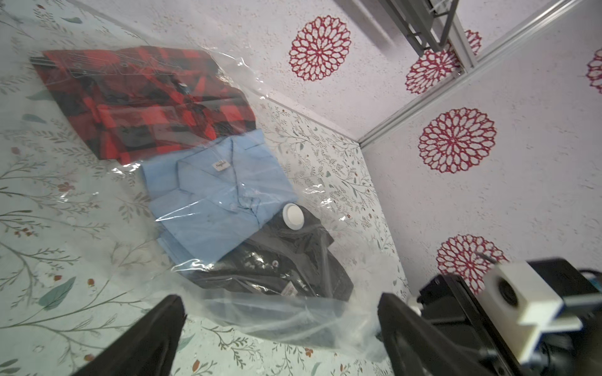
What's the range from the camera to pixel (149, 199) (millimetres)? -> 307 millimetres.
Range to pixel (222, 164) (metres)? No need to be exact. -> 0.40 metres.
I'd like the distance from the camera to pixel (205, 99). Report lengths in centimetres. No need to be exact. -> 43 centimetres.
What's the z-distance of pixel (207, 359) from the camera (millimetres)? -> 276 millimetres.
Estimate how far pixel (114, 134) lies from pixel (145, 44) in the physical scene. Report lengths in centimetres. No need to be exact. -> 23 centimetres.
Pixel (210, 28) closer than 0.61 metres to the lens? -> Yes.
